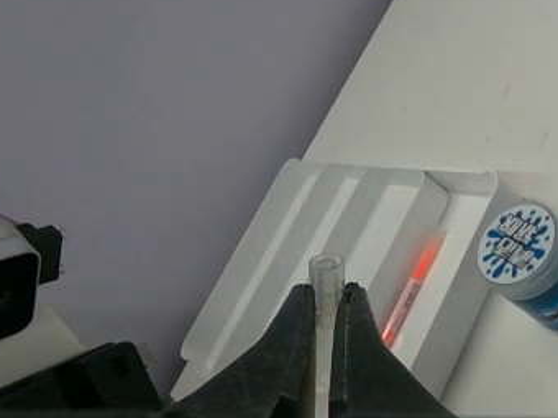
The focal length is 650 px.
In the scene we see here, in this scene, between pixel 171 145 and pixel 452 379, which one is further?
pixel 171 145

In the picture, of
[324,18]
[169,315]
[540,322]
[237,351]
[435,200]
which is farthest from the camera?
[324,18]

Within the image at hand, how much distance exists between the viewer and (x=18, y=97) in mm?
725

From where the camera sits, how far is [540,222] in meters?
0.388

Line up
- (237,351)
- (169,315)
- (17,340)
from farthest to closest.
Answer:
(169,315) > (237,351) > (17,340)

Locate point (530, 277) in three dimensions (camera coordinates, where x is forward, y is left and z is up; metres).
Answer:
(0.376, -0.153, -0.042)

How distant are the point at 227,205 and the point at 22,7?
320mm

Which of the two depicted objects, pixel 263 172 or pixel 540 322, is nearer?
pixel 540 322

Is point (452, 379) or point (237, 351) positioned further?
point (237, 351)

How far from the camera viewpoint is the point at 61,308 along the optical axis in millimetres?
766

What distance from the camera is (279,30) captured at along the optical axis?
0.857 m

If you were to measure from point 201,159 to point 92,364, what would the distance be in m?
0.594

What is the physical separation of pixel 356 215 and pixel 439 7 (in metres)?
0.297

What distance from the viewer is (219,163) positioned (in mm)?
835

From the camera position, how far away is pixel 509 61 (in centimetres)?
60.7

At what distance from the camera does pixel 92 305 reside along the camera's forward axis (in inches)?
30.76

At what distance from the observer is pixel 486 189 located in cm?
52.0

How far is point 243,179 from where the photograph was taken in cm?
85.3

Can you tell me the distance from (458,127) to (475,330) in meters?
0.227

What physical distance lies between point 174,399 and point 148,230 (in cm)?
20.4

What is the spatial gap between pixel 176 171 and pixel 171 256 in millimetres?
106

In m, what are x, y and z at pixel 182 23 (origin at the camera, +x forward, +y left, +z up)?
(0.798, 0.114, 0.223)

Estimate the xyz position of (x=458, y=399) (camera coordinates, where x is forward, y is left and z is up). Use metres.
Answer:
(0.455, -0.131, -0.139)
